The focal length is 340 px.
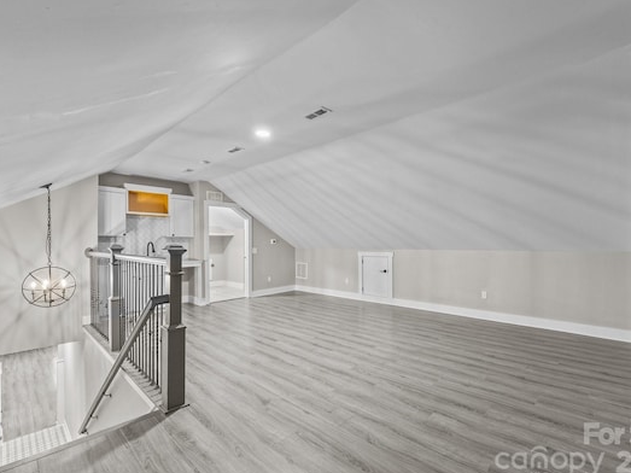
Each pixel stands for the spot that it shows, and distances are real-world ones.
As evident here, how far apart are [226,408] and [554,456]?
2.34m

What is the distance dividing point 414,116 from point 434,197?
1.57 metres

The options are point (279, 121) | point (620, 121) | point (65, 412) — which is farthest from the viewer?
point (65, 412)

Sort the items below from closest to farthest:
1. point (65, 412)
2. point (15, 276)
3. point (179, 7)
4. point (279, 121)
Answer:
point (179, 7) → point (279, 121) → point (15, 276) → point (65, 412)

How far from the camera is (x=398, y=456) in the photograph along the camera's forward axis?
2.15 m

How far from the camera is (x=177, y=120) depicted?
3.32 meters

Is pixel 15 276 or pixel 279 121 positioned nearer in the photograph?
pixel 279 121

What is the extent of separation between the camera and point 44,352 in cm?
682

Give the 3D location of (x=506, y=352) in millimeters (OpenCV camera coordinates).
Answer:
(2288, 1393, 4023)

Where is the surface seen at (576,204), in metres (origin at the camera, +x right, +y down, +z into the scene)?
(3.01, -0.37, 3.86)

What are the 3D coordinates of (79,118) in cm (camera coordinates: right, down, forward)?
(-120, -60, 175)

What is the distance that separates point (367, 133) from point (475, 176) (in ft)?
4.65

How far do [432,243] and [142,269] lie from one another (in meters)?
4.65

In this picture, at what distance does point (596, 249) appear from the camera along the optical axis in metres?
4.57

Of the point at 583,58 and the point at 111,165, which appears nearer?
the point at 583,58

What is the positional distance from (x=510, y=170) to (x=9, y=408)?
383 inches

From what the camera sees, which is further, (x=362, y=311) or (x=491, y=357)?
(x=362, y=311)

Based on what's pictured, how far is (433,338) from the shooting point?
4.66 metres

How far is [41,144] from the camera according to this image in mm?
2019

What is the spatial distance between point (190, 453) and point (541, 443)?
2.33m

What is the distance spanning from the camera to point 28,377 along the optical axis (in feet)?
22.8

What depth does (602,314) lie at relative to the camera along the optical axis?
4605 mm

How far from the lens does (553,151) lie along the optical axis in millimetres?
3317
